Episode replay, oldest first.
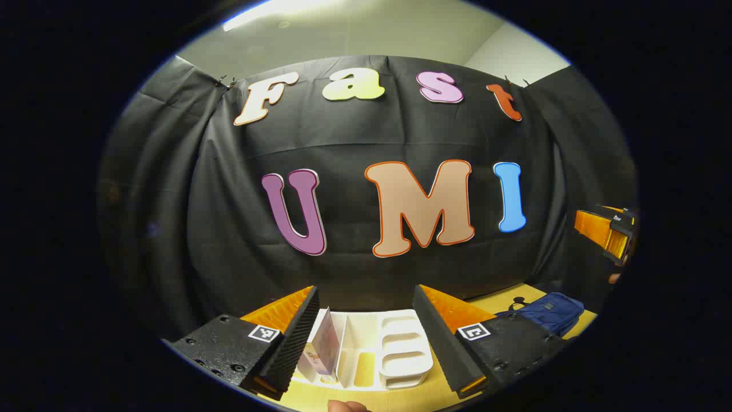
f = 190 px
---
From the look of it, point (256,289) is 56.3 centimeters from the camera.
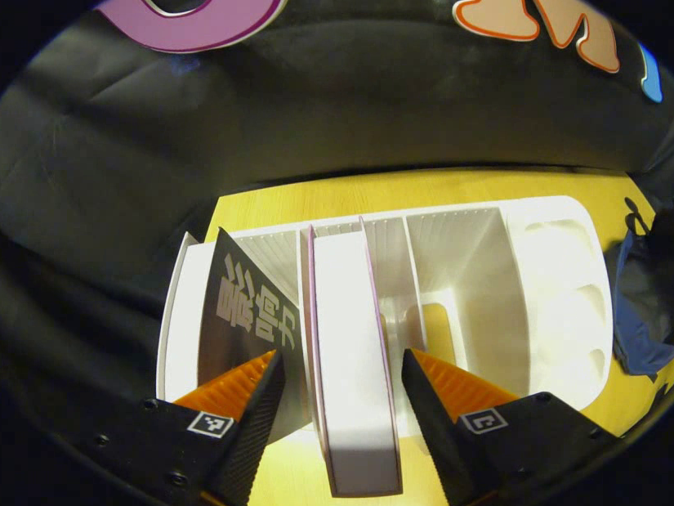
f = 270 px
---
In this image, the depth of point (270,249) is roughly 22.9 centimeters.
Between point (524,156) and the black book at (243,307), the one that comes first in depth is the black book at (243,307).
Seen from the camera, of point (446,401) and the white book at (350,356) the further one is the white book at (350,356).
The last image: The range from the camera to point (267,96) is 25.1 centimeters.
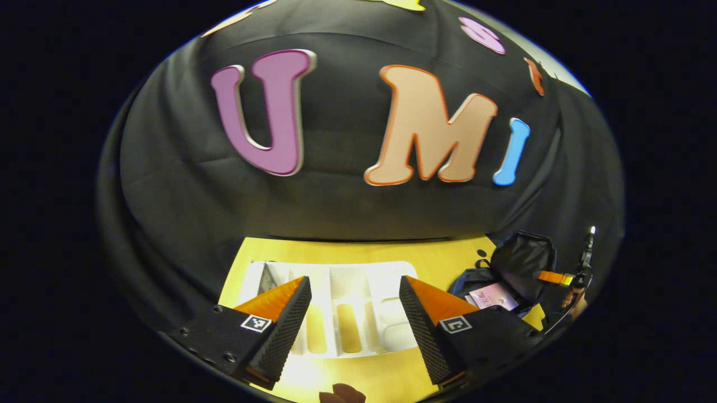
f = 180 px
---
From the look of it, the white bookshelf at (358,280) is 37.0 centimeters from the camera.
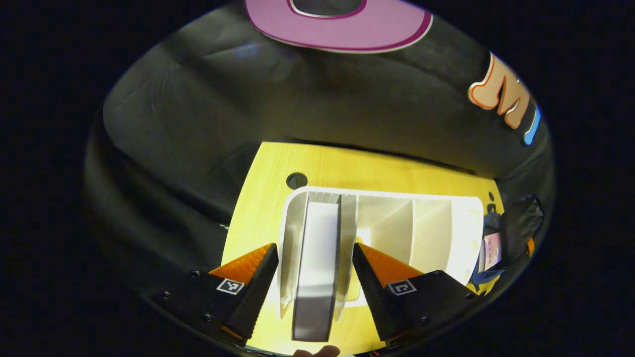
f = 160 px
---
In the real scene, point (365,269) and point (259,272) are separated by 8.2 centimeters, point to point.
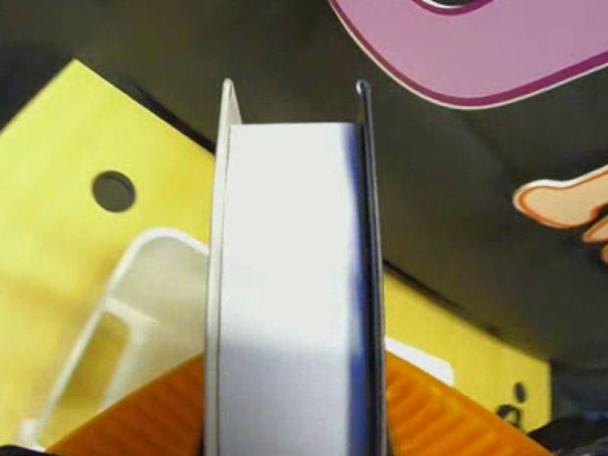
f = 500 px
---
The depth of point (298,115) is 43.4 centimeters.
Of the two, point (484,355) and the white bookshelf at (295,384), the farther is point (484,355).
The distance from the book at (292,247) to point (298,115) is 33.0 centimeters.
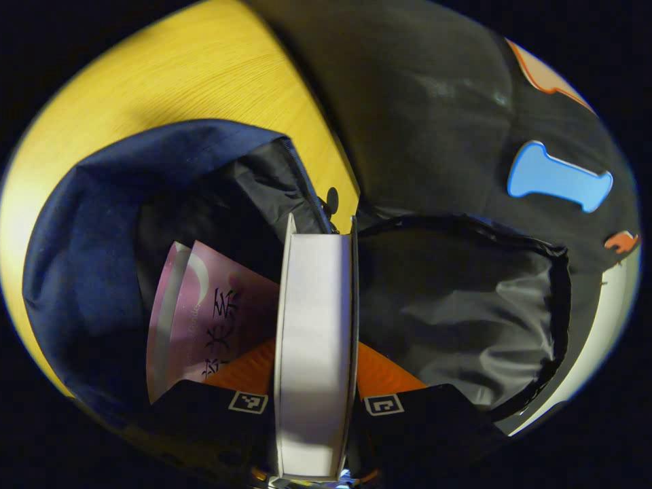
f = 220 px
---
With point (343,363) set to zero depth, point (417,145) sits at 21.4 centimeters.
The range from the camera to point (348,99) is 26.2 centimeters.
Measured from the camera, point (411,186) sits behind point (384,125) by 12.5 centimeters.
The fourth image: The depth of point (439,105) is 19.5 centimeters.
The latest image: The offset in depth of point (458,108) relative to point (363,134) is -13.7 centimeters.
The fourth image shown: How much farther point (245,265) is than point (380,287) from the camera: 2.7 centimeters.
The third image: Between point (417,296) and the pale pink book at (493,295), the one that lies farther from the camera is the pale pink book at (493,295).
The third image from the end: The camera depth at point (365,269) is 10.6 centimeters.
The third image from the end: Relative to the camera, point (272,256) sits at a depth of 13.4 centimeters.
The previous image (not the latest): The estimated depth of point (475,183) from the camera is 44.7 centimeters.
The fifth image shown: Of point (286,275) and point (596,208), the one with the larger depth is point (596,208).
